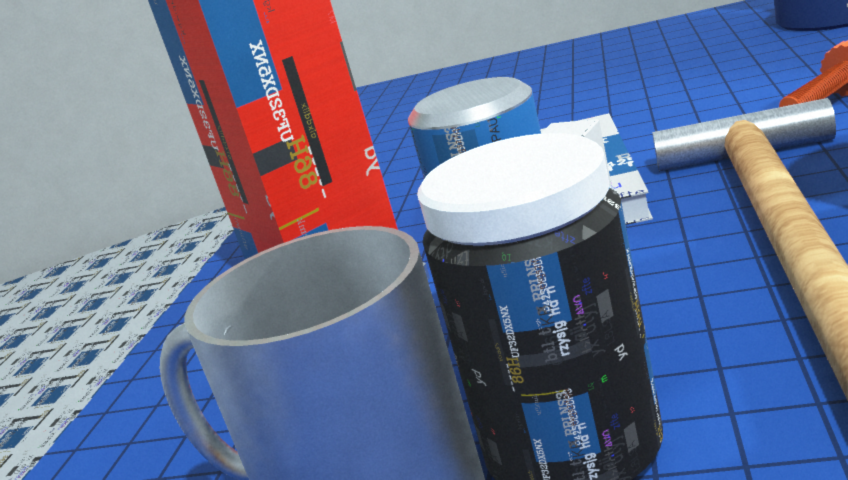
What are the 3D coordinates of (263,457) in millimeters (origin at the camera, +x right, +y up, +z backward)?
(-52, -70, -283)

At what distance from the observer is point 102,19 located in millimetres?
3123

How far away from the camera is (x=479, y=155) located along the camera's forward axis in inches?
12.65

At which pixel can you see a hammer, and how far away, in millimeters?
(779,205), 443 millimeters

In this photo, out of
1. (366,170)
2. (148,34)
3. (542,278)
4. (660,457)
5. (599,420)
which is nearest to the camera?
(542,278)

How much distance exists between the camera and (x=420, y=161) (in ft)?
1.200

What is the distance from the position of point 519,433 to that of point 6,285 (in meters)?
3.357

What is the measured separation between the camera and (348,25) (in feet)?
11.113

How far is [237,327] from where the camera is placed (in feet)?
1.059

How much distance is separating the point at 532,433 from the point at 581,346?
0.038 meters

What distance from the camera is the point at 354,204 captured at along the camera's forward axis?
1.795 ft

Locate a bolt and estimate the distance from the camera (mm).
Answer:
[825,81], 594 mm

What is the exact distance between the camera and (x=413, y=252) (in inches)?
11.51

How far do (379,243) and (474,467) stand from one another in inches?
3.47

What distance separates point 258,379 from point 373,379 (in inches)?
1.38

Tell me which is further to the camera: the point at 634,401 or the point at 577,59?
the point at 577,59

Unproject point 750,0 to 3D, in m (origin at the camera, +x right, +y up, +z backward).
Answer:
(0.364, 0.267, -0.974)

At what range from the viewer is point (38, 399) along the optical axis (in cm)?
230.7

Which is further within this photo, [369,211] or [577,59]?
[577,59]
